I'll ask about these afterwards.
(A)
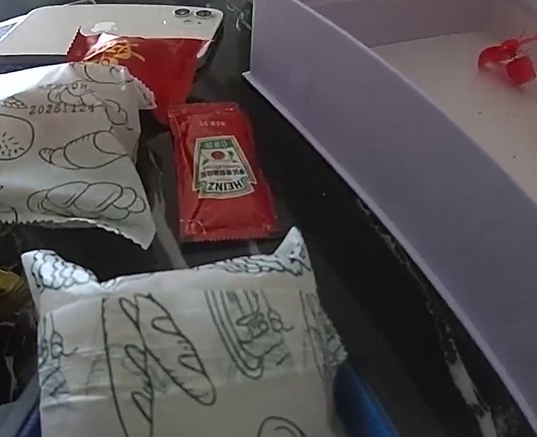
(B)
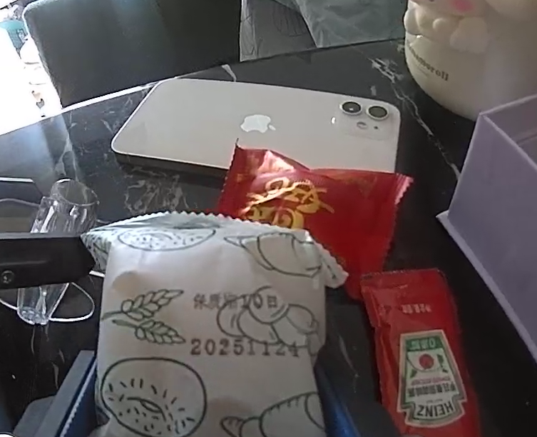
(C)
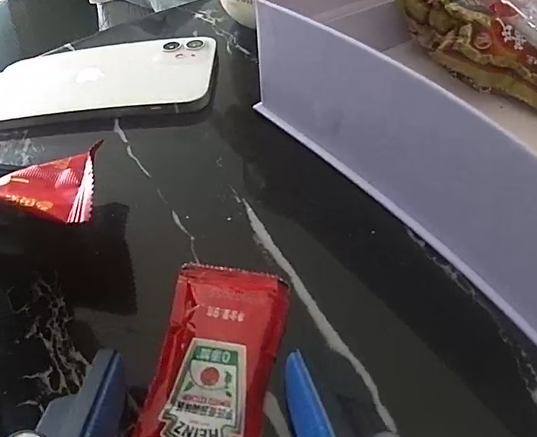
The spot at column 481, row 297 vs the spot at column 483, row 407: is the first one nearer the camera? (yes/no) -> No.
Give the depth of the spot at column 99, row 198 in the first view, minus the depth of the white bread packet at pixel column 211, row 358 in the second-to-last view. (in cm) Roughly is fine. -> 3 cm.
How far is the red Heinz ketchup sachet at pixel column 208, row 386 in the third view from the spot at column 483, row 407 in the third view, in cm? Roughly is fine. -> 9 cm.
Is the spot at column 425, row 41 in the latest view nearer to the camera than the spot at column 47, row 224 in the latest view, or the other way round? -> The spot at column 47, row 224 in the latest view.
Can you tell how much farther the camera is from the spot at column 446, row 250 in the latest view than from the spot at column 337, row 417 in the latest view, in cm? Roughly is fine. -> 7 cm.
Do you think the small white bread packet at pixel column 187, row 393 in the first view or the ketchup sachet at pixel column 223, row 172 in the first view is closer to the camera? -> The small white bread packet.
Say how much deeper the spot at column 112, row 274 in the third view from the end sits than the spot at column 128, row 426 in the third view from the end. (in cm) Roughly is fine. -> 8 cm.
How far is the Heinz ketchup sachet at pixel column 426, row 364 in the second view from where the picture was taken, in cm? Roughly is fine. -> 14 cm.
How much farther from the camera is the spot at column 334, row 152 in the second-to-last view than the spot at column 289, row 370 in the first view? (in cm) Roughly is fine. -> 11 cm.
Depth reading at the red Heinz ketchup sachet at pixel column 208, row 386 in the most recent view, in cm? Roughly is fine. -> 12 cm.
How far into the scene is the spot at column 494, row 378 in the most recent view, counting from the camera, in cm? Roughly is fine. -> 13 cm.
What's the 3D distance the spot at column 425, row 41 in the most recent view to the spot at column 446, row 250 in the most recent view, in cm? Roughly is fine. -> 14 cm.
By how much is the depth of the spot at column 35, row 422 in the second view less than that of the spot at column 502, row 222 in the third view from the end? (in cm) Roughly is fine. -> 4 cm.
